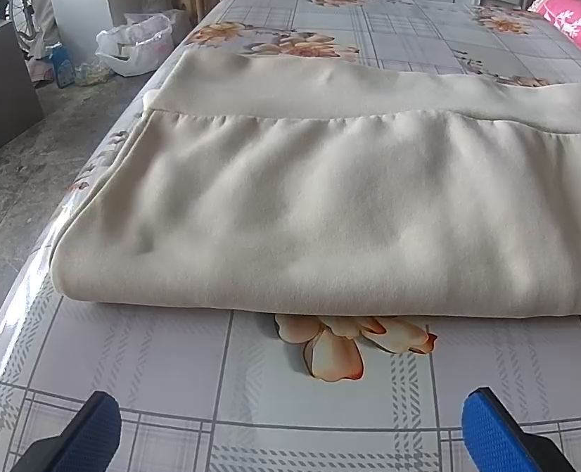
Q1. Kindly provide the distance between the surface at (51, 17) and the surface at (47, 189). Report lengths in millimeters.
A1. I get 980 mm.

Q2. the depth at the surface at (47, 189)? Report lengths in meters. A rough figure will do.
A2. Close to 1.06 m.

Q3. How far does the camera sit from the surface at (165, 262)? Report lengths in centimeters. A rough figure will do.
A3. I'd estimate 21 cm.

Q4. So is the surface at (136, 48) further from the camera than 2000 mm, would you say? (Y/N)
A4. N

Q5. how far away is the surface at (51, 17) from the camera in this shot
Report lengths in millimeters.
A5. 1478 mm from the camera.

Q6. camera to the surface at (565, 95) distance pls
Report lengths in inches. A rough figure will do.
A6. It's 12 in away.

